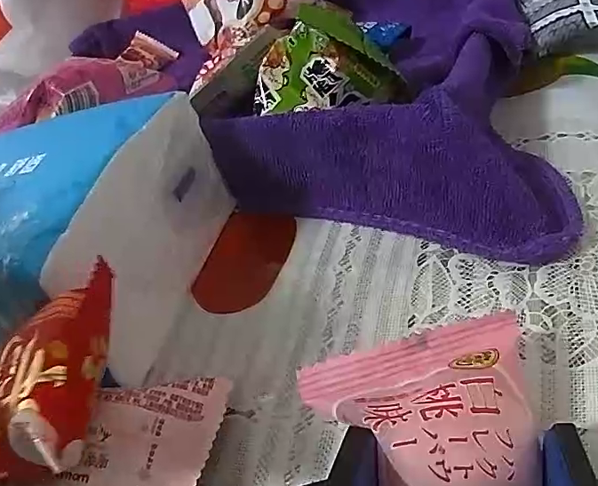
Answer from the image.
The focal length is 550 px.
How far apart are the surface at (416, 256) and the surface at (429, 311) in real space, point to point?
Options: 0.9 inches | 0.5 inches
0.9 inches
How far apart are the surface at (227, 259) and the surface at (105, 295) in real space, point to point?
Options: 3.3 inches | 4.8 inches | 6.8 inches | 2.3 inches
2.3 inches
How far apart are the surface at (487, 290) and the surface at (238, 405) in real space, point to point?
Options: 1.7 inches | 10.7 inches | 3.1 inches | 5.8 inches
3.1 inches
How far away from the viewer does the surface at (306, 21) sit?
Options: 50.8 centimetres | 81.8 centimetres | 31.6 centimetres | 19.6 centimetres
19.6 centimetres
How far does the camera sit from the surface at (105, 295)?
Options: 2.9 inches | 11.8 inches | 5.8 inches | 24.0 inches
5.8 inches
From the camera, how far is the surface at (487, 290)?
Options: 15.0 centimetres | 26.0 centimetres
15.0 centimetres
